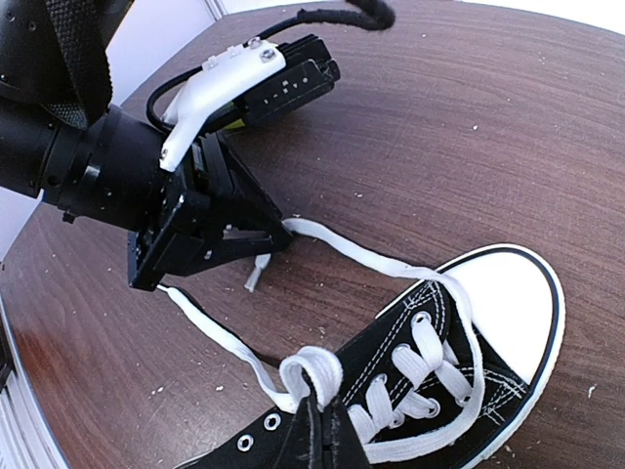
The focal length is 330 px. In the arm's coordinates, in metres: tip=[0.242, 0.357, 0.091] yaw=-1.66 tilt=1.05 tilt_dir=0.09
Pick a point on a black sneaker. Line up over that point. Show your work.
Black sneaker: at (437, 390)
Going straight down, the gripper lands at: (368, 419)
Offset right in the picture: about 0.036 m
Offset up in the picture: about 0.008 m
Picture right, in the arm's axes = (cos(yaw), sin(yaw)) = (cos(-1.66), sin(-1.66)) = (-0.089, -0.996)
Picture up, in the arm's axes = (-sin(yaw), cos(yaw)) = (0.996, -0.089)
Move = offset right * picture right + offset up * picture up = 0.036 * (-0.089, -0.996) + 0.008 * (0.996, -0.089) = (0.005, -0.037) m
New position = tip + move = (0.242, 0.357) + (0.005, -0.037) = (0.247, 0.320) m
Distance to move = sqrt(0.005^2 + (-0.037)^2) = 0.037 m
Lined up to begin with (within 0.02 m)? 0.037 >= 0.02, so no
